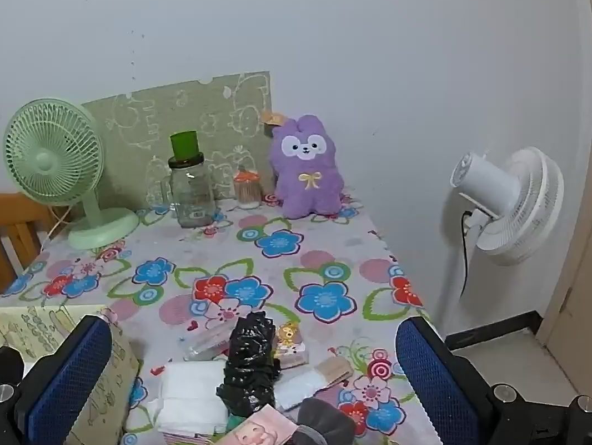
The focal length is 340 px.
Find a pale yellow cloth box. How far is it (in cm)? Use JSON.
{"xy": [35, 331], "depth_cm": 33.6}
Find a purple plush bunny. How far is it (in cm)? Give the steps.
Location: (304, 152)
Endpoints: (276, 171), (335, 162)
Span in the image = √((335 − 276)² + (171 − 162)²) = 60 px
Actual span ≈ 12.2 cm
Depth = focal length × actual span / span in the image = 340 × 12.2 / 60 = 69.1 cm
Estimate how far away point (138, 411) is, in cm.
30.9
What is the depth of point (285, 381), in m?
0.33
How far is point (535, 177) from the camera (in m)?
0.55
